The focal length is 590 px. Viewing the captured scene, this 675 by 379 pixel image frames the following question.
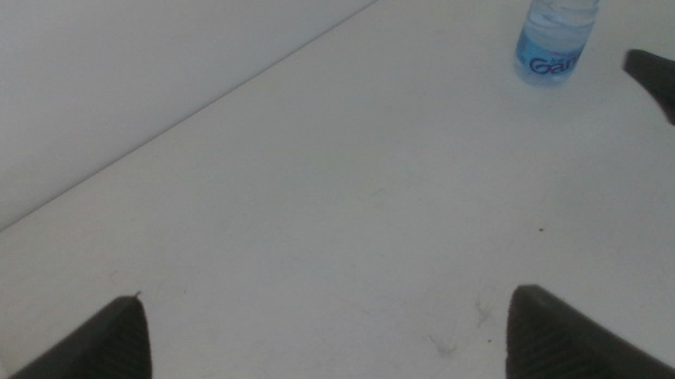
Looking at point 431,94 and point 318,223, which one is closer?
point 318,223

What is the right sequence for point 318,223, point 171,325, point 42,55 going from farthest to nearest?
point 318,223 > point 171,325 > point 42,55

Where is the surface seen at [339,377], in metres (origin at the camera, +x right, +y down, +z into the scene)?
(0.002, 0.164, 0.515)

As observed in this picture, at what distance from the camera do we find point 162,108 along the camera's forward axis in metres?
0.638

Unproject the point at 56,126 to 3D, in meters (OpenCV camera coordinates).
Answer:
(-0.273, -0.061, 0.562)

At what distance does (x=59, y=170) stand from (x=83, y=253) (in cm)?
9.2

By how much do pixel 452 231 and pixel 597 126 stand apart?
0.660 ft

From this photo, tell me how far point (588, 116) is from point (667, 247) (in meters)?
0.159

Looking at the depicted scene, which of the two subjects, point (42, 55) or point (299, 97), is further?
point (299, 97)

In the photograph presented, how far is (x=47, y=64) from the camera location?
1.664 ft

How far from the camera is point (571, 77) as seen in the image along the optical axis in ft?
2.198

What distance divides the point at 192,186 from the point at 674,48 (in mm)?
561

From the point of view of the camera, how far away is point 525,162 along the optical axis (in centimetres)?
61.6

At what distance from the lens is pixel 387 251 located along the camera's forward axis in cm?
57.4

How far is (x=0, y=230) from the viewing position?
611 millimetres

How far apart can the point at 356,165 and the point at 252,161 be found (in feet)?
0.373

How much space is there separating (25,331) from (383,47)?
49.4 cm

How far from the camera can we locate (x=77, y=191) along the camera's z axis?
0.631 metres

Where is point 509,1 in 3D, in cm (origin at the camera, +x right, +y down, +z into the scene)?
(21.2, -23.2, 73.6)

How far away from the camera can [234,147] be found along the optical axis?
64.9 centimetres

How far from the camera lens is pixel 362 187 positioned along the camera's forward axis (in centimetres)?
61.2

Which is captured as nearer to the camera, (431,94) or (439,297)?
(439,297)

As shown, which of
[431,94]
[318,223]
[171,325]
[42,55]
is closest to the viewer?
[42,55]
